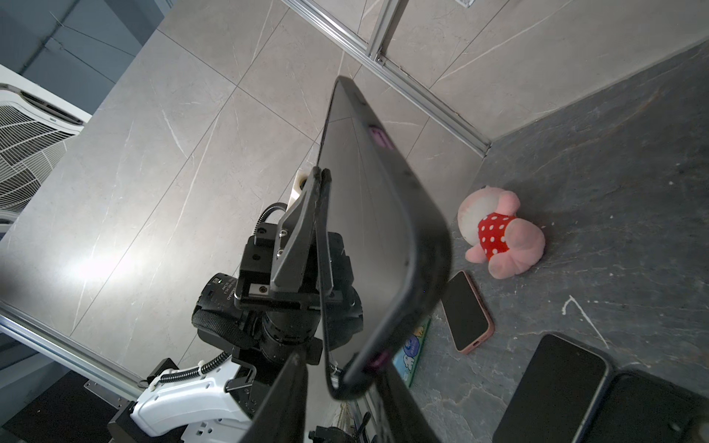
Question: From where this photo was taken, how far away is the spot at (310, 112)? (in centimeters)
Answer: 71.5 cm.

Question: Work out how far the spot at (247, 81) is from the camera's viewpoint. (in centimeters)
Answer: 69.4 cm.

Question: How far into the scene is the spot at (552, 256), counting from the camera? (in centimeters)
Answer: 36.2 cm.

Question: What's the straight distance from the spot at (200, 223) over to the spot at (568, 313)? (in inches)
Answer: 29.4 in.

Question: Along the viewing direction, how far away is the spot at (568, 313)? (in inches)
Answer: 12.0 in.

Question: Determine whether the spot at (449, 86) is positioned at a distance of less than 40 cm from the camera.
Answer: No.

